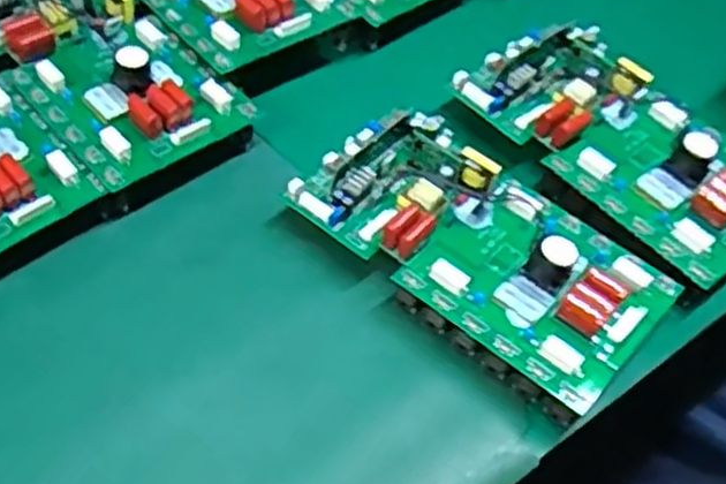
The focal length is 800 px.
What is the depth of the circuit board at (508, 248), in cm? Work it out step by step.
Opposite edges: (328, 152), (620, 370)
Real span ≈ 22.9 cm
Span in pixels = √((620 - 328)² + (370 - 152)²) = 364 px
Distance = focal length · real span / span in pixels = 800 · 22.9 / 364 = 50.3 cm
